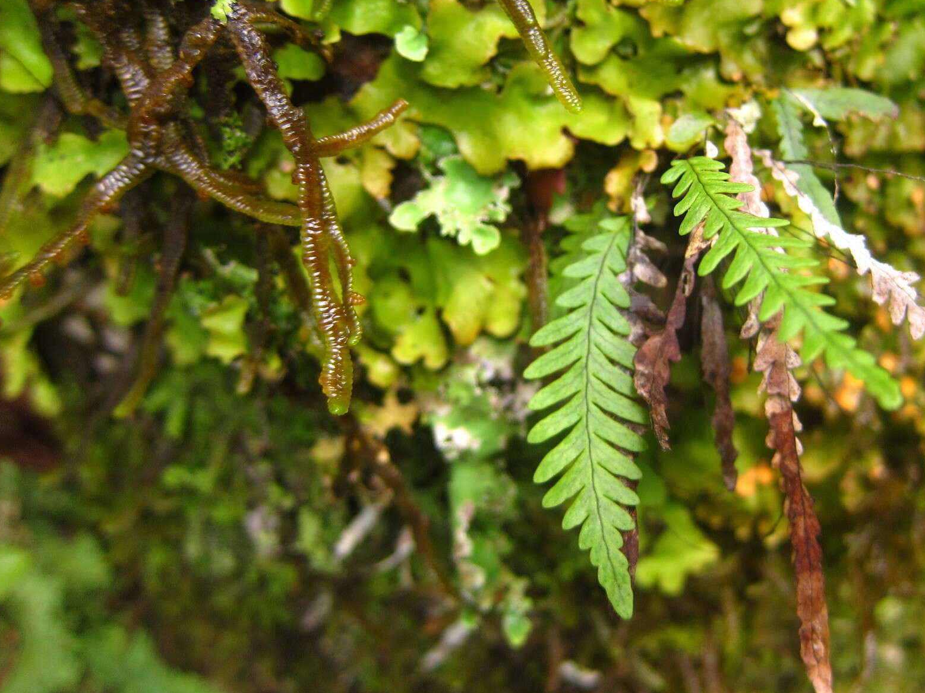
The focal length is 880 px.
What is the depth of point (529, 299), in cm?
14.2
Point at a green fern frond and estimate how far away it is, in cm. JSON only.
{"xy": [591, 402], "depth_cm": 11.8}
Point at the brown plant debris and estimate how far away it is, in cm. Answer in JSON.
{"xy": [802, 555], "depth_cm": 11.1}
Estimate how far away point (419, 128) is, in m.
0.137
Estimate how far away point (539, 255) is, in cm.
14.1
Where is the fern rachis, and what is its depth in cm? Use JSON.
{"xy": [769, 269], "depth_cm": 10.5}
